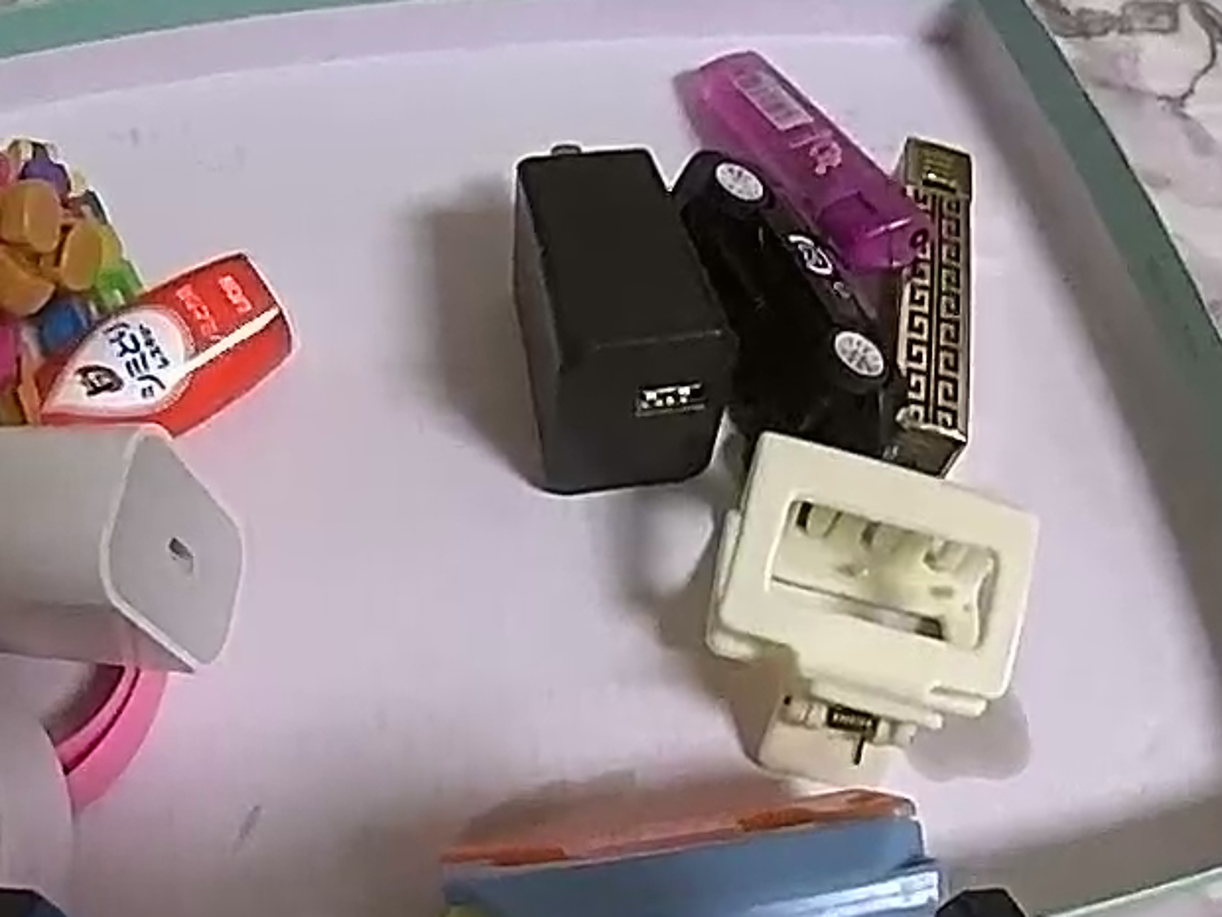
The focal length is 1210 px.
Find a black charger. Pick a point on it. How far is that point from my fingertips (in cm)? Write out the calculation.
Where the fingertips would meet: pixel (499, 913), depth ≈ 12.9 cm
Black charger: pixel (619, 350), depth ≈ 18.7 cm
Ahead = object depth - fingertip depth = 18.7 - 12.9 = 5.8 cm
Right of the fingertips ≈ 1.9 cm
Down from the fingertips ≈ -7.3 cm
Distance = √(ahead² + right² + down²) = √(5.8² + 1.9² + (-7.3)²) = 9.5 cm
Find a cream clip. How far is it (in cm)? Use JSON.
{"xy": [872, 586], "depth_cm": 19.2}
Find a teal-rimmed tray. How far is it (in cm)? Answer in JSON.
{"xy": [1152, 255], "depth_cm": 22.6}
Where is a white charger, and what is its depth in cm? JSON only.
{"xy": [83, 547], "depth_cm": 15.3}
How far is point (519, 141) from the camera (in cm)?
26.3
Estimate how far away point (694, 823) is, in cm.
19.5
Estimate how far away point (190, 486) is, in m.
0.17
